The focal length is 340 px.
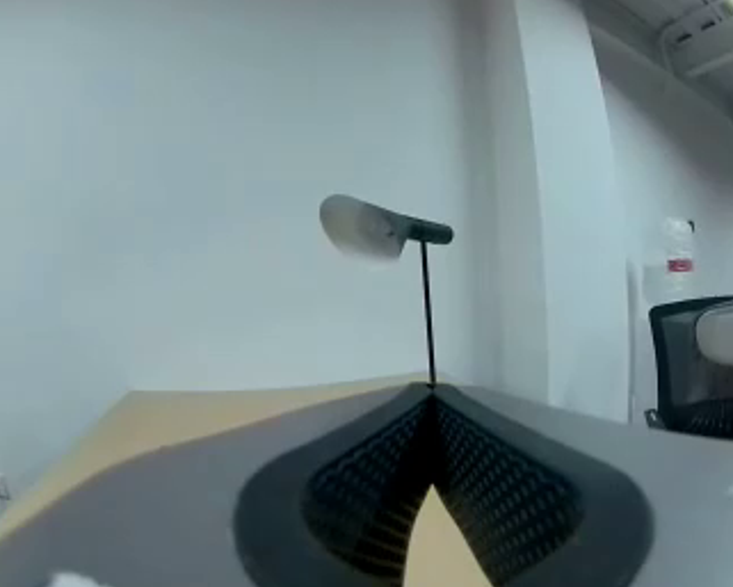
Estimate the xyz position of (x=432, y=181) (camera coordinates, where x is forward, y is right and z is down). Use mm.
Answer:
(1235, 246, -421)

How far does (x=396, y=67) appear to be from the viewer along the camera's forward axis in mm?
1163

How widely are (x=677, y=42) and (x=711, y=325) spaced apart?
3595 millimetres

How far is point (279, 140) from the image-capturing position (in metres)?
1.071

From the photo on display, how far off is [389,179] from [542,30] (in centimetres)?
100.2

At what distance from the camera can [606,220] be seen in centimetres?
119.4

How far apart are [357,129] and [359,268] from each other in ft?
1.641

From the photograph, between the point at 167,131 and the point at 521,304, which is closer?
the point at 167,131

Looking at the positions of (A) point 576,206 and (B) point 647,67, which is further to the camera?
(B) point 647,67

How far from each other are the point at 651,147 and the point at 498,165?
60.55 inches

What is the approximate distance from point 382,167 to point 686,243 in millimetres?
1481

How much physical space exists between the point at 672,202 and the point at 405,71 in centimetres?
214.2

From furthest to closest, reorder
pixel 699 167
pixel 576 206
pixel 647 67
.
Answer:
pixel 699 167
pixel 647 67
pixel 576 206

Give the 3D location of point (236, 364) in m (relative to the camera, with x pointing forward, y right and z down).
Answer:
(1.076, -0.399, 0.224)

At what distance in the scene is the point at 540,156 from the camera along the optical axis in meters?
1.092

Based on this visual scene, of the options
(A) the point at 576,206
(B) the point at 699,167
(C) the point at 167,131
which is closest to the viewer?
(C) the point at 167,131

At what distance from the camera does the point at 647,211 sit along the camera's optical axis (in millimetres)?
1702

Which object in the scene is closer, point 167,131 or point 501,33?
point 167,131

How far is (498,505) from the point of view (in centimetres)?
8.0

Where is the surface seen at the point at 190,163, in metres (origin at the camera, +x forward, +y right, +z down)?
(1.000, -0.567, -0.383)

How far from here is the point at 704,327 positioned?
4.67 inches

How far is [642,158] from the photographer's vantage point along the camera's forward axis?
5.525 feet

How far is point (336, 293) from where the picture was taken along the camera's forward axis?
3.782 feet
